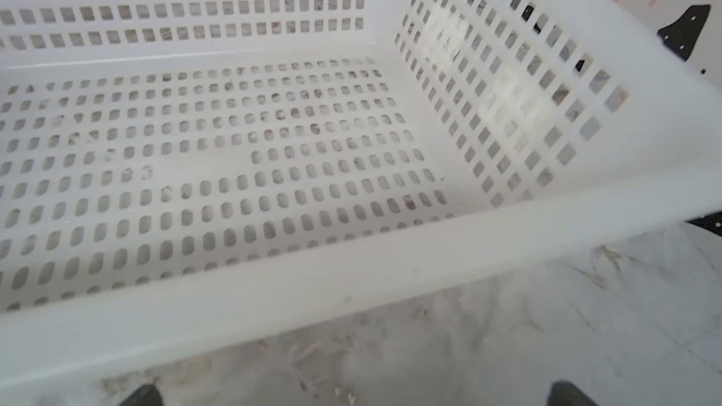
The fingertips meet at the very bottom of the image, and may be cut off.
Find how much the white basket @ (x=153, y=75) is above or below the end effector axis, per the wrist camera. Report lengths in cm.
=> up by 3.2 cm
Forward gap along the gripper's axis between gripper tips and the white basket in cm?
=> 19.2 cm
Do we move right or left to line up with the white basket?
=> left
